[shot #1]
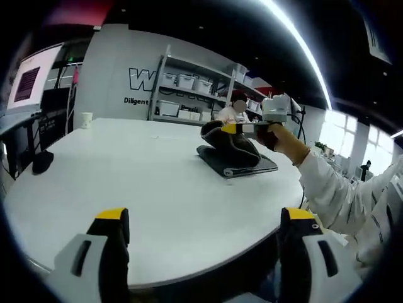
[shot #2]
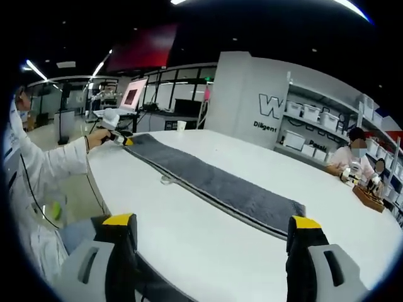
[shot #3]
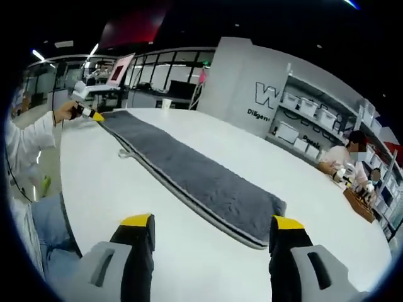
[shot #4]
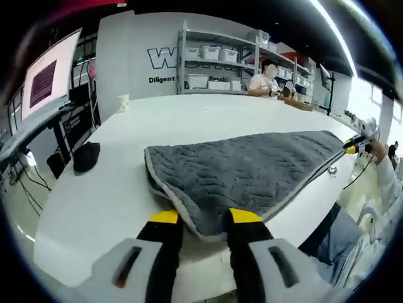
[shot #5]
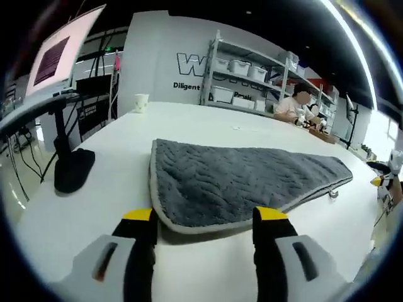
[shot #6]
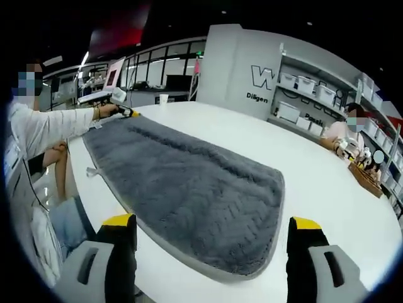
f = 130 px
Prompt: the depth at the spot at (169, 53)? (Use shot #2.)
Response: about 58.8cm

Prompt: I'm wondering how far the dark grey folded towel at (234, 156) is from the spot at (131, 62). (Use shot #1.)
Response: about 287.0cm

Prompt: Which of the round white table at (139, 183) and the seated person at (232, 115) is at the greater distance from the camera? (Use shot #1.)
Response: the seated person

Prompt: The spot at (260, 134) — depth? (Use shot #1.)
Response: about 33.3cm

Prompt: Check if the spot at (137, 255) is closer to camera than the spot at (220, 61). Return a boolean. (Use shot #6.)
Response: true

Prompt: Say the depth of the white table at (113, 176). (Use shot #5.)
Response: about 16.4cm

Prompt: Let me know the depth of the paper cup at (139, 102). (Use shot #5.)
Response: about 51.1cm

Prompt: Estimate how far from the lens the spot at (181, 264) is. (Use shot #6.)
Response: about 12.6cm

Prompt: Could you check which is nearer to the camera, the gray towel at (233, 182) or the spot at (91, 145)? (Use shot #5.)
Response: the gray towel at (233, 182)

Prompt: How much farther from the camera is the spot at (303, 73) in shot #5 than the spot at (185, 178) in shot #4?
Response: 190.7cm

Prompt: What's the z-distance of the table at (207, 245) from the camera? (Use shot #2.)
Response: about 19.0cm

